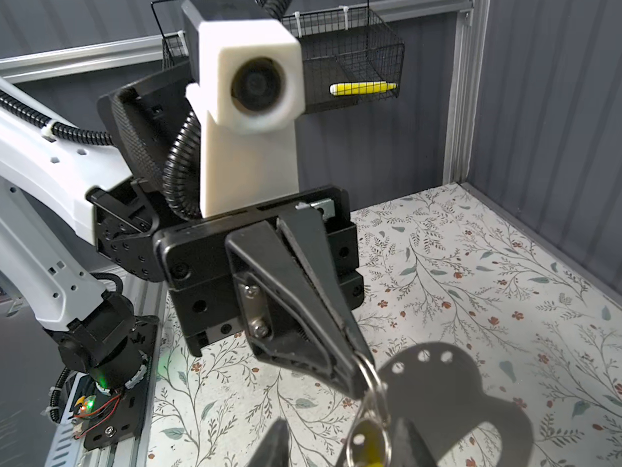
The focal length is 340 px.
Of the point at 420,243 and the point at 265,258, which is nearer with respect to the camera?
the point at 265,258

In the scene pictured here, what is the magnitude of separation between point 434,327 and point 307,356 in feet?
1.413

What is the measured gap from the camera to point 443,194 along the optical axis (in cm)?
80.2

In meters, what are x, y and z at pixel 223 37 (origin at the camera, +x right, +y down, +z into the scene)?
(-0.028, -0.060, 0.117)

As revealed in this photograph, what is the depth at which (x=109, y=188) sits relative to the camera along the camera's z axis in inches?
10.79

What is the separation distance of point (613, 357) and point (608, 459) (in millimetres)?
141

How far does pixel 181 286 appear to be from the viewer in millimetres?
152

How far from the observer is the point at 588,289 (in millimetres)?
510

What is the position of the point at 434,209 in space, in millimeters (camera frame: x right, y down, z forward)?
(289, -52, 759)

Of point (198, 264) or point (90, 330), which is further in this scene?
point (90, 330)

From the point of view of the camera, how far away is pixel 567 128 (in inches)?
21.55

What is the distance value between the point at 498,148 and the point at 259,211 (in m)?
0.735

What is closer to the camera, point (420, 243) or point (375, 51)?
point (375, 51)

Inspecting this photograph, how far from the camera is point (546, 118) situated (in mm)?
583

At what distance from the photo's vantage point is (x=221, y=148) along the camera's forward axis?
0.497 feet

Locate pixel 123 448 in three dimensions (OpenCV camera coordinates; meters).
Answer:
(-0.243, 0.265, 0.457)

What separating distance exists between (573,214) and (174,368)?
2.397 feet

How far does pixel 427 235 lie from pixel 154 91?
0.599m

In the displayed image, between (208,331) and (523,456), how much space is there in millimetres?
393

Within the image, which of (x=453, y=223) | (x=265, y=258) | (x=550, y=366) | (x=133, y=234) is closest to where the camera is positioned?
(x=265, y=258)

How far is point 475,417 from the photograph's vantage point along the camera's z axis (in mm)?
395

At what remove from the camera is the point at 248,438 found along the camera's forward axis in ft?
1.422

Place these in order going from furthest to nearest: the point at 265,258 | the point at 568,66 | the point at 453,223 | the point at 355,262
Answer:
1. the point at 453,223
2. the point at 568,66
3. the point at 355,262
4. the point at 265,258
